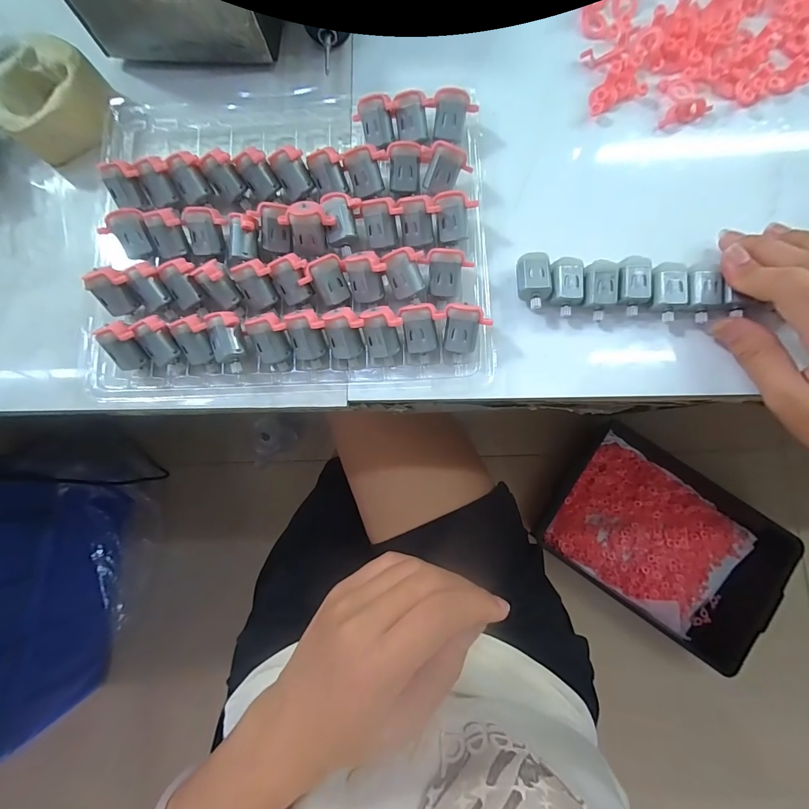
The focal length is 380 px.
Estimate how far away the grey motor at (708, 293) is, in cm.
22.8
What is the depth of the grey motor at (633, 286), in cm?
23.1
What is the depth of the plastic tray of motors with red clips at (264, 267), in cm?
23.9
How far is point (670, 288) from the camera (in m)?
0.224
